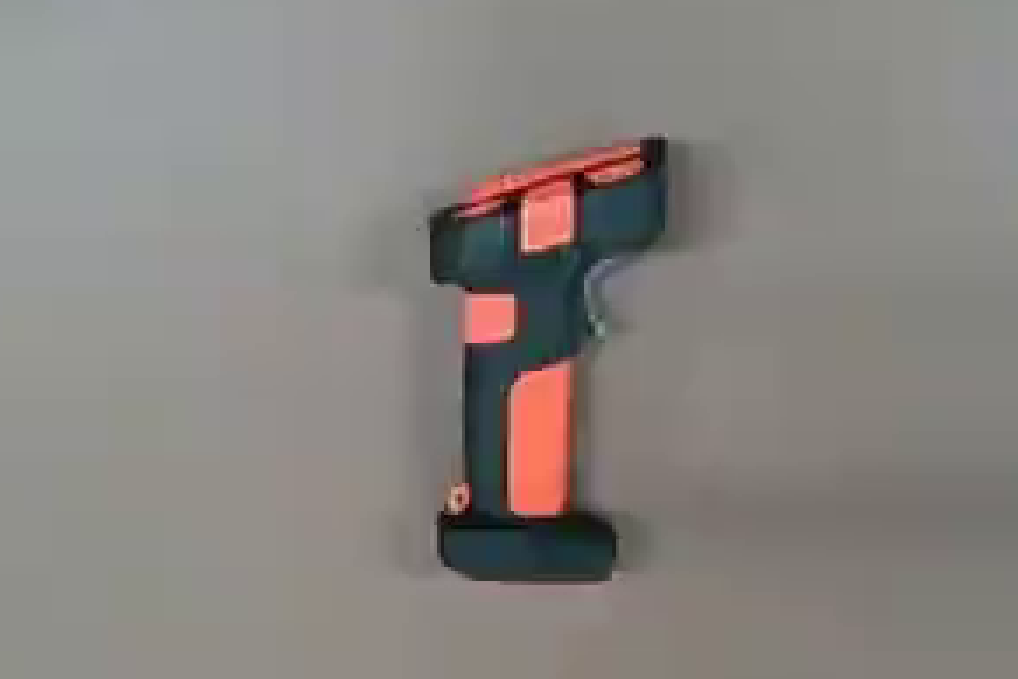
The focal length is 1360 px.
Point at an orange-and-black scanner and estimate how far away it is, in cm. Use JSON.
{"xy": [526, 243], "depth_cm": 57.7}
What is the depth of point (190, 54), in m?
0.59
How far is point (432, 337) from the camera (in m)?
0.61
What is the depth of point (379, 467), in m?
0.62
